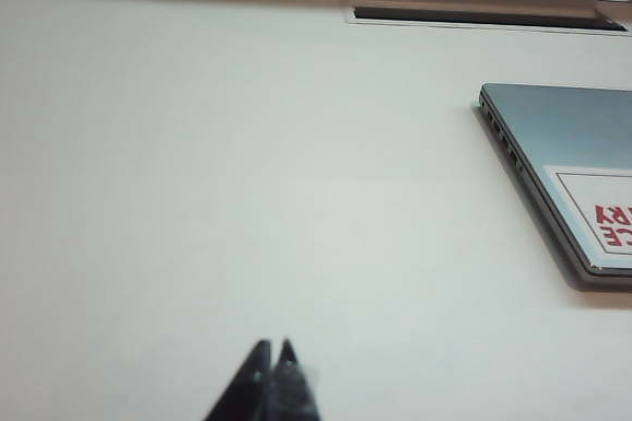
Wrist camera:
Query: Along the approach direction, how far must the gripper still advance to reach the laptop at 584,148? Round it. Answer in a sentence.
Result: The approach depth from the fingertips to the laptop at 584,148 is about 11 inches.
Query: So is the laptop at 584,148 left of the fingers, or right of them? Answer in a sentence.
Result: The laptop at 584,148 is positioned to the gripper's right.
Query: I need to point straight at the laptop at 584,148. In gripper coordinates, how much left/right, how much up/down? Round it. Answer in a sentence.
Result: Aligning the claw with the laptop at 584,148 in gripper coordinates takes 8 inches to the right and 4 inches down.
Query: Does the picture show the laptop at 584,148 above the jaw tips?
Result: Yes.
